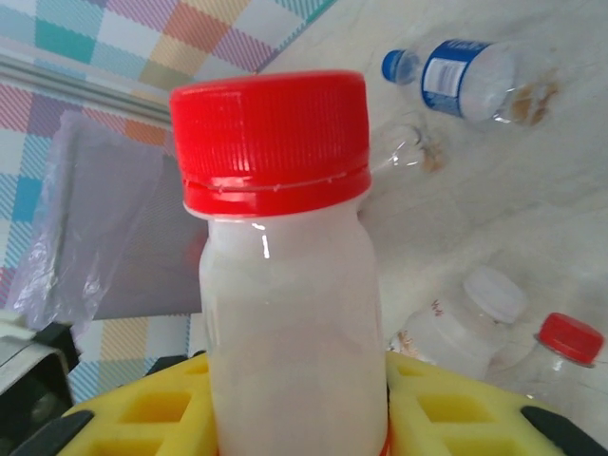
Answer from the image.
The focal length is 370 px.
depth reading for the blue-capped bottle seen at [465, 76] (meters): 0.268
camera-to-spot at [459, 62] distance (meters): 0.273
the spot at [366, 397] distance from viewpoint (meters): 0.063
the spot at [406, 27] depth value (meters): 0.401
